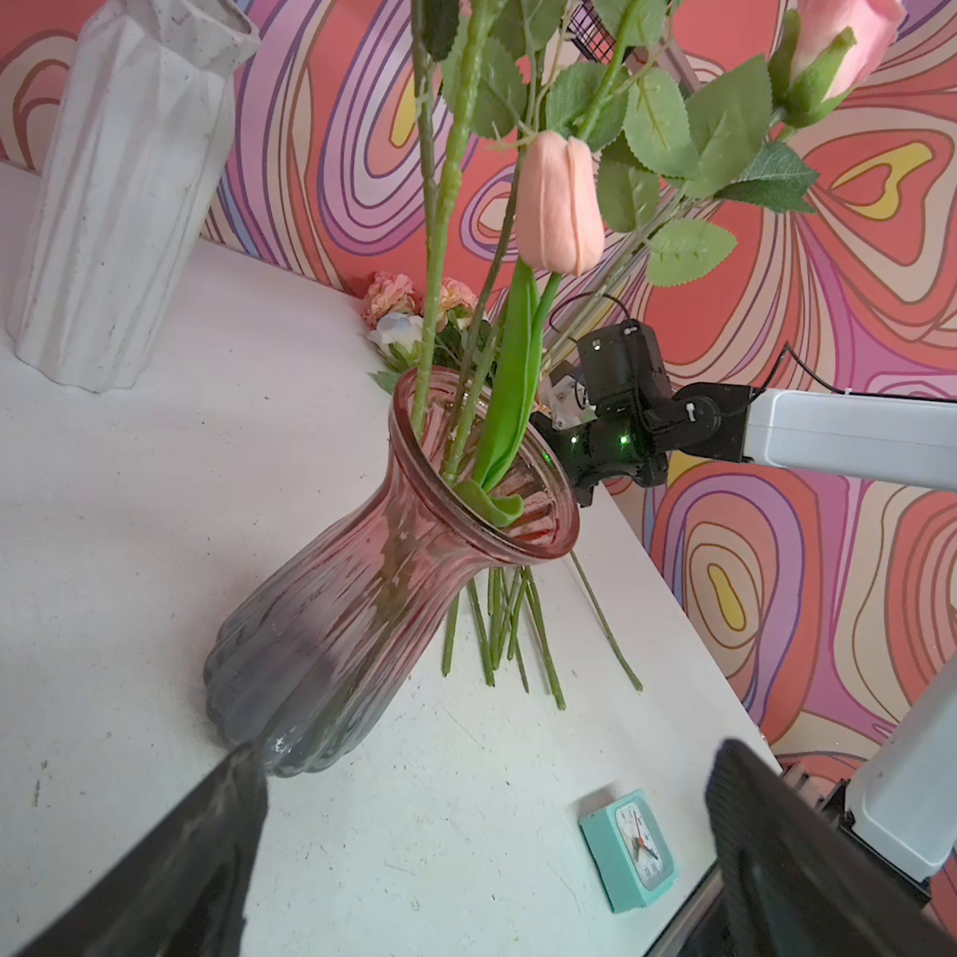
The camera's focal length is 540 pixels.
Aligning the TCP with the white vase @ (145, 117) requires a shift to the left.
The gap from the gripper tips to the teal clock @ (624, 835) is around 39.0 centimetres.
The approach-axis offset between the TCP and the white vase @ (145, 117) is 26.5 centimetres.
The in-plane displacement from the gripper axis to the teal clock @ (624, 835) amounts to 10.6 centimetres to the right and 32.6 centimetres down.
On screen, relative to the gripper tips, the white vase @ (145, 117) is higher.
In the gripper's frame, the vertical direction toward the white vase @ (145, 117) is up.
